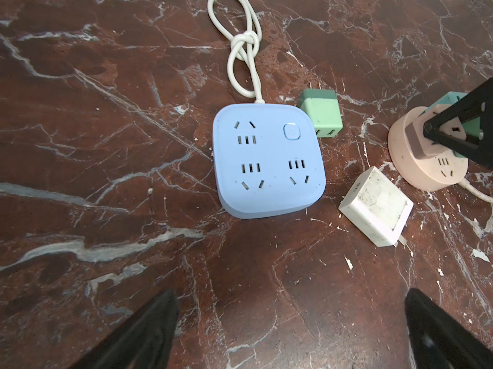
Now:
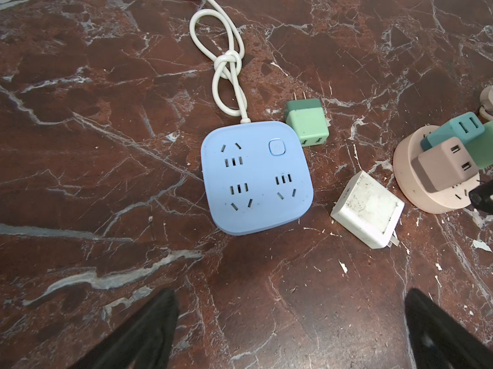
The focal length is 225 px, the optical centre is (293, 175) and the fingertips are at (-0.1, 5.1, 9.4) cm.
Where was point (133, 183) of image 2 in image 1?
[134, 151]
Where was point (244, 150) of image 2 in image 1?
[258, 129]
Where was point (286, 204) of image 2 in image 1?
[298, 189]
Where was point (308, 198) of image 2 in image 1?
[320, 186]
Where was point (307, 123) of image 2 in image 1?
[322, 113]
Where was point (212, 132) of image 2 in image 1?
[226, 108]
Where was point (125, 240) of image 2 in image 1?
[120, 211]
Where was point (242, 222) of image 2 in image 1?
[252, 203]
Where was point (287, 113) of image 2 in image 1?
[301, 101]
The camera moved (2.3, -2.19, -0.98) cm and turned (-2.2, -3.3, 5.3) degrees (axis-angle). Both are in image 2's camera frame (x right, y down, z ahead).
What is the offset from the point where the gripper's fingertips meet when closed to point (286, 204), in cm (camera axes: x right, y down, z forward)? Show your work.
In image 1: (298, 189)
Lens distortion: small
With the camera's turn undone = (298, 189) rotated by (2.2, 3.3, -5.3) degrees = (312, 179)
Shift in x = 312 - 286 = 26 px
Pixels from centre = 312 - 293 = 19 px
Depth = (focal length * move right - pixels from centre * move ahead) / shift = (225 * 2.3 - 19 * (-0.98)) / 26 = (517.5 - (-18.62)) / 26 = 536.12 / 26 = 20.6 cm
Right of the camera ~ -0.7 cm
Down from the camera ~ 2.5 cm
Offset = (right, down, depth) - fingertips = (-0.7, 2.5, 20.6) - (-0.1, 5.1, 9.4) = (-0.6, -2.6, 11.2) cm
Would closing now pinch that exact spot? no
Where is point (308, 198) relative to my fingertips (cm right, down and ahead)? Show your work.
In image 1: (320, 186)
Lens distortion: small
With the camera's turn undone = (320, 186) rotated by (2.2, 3.3, -5.3) degrees = (334, 174)
Shift in x = 334 - 308 = 26 px
Pixels from centre = 334 - 293 = 41 px
Depth = (focal length * move right - pixels from centre * move ahead) / shift = (225 * 2.3 - 41 * (-0.98)) / 26 = (517.5 - (-40.18)) / 26 = 557.68 / 26 = 21.4 cm
Right of the camera ~ 1.4 cm
Down from the camera ~ 2.0 cm
Offset = (right, down, depth) - fingertips = (1.4, 2.0, 21.4) - (-0.1, 5.1, 9.4) = (1.5, -3.1, 12.0) cm
Would closing now pinch that exact spot? no
